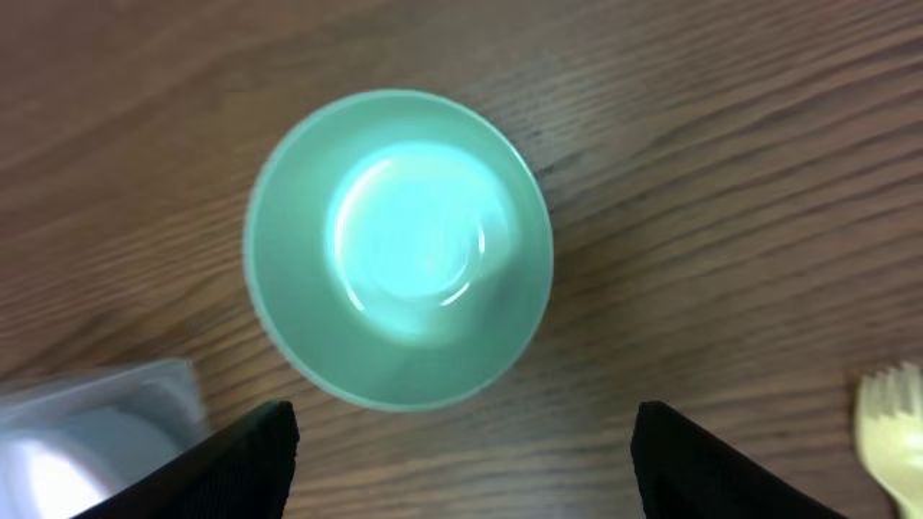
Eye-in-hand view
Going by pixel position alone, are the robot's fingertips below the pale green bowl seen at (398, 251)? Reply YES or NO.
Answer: YES
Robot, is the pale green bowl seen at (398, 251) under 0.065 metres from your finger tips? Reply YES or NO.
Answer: NO
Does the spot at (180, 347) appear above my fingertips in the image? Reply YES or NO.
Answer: YES
